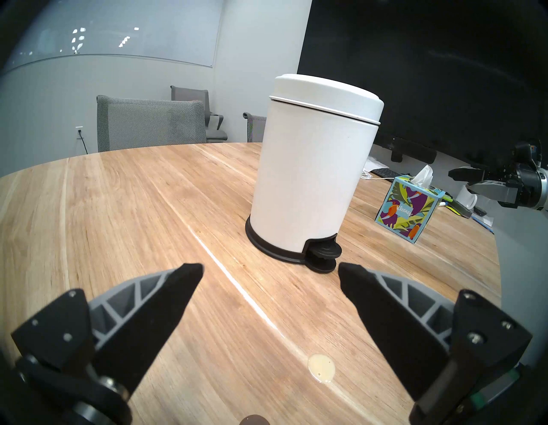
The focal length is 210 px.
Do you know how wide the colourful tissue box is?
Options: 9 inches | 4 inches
4 inches

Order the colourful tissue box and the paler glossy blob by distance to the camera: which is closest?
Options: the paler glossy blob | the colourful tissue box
the paler glossy blob

